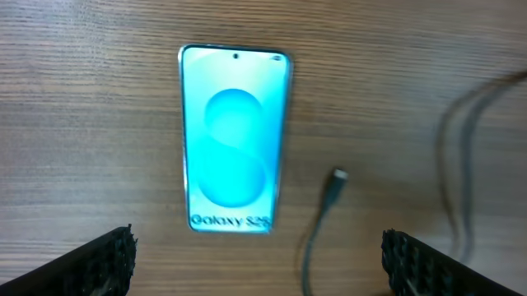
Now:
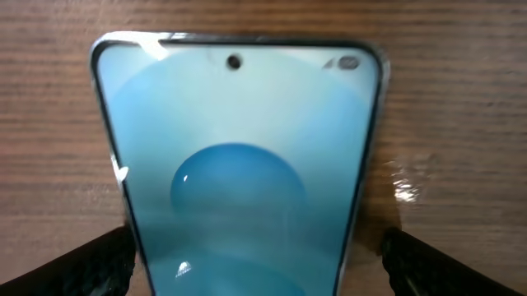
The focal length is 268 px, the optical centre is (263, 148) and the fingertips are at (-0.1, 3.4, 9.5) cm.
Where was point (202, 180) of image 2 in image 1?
[219, 104]
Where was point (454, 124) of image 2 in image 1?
[322, 86]
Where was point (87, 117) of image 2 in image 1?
[168, 77]
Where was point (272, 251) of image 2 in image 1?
[248, 143]
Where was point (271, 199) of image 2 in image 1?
[248, 114]
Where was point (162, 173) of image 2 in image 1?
[202, 101]
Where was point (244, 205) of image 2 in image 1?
[237, 118]
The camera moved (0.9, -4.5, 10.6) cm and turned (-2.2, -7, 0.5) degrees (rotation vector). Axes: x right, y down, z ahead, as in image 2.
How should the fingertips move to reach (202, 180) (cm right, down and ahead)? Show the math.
In image 1: (219, 104)
Lens distortion: small
With the camera's turn undone = (219, 104) rotated by (2.2, 7, -0.5) degrees = (252, 94)
Shift in y = 94 - 180 = -86 px
Pixels from centre = 94 - 148 = -54 px
Depth = (focal length * move down - pixels from centre * move ahead) / shift = (268 * (-4.5) - (-54) * 10.6) / (-86) = (-1206 - (-572.4)) / (-86) = -633.6 / (-86) = 7.4 cm
Right of the camera = (x - centre x) * depth / focal length = (202 - 263) * 7.4 / 268 = -1.7 cm
Down from the camera = (y - centre y) * depth / focal length = (180 - 148) * 7.4 / 268 = 0.9 cm
From the fingertips = (right, down, depth) - fingertips = (-1.7, 0.9, 7.4) - (-0.1, 3.4, 9.5) = (-1.6, -2.5, -2.1) cm
Between the fingers? no
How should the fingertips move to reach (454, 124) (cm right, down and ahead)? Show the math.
In image 1: (322, 86)
Lens distortion: small
With the camera's turn undone = (322, 86) rotated by (2.2, 7, -0.5) degrees = (358, 72)
Shift in x = 358 - 454 = -96 px
Pixels from centre = 358 - 263 = 95 px
Depth = (focal length * move right - pixels from centre * move ahead) / shift = (268 * 0.9 - 95 * 10.6) / (-96) = (241.2 - 1007) / (-96) = -765.8 / (-96) = 8.0 cm
Right of the camera = (x - centre x) * depth / focal length = (454 - 263) * 8.0 / 268 = 5.7 cm
Down from the camera = (y - centre y) * depth / focal length = (124 - 148) * 8.0 / 268 = -0.7 cm
From the fingertips = (right, down, depth) - fingertips = (5.7, -0.7, 8.0) - (-0.1, 3.4, 9.5) = (5.8, -4.1, -1.5) cm
Between the fingers? no
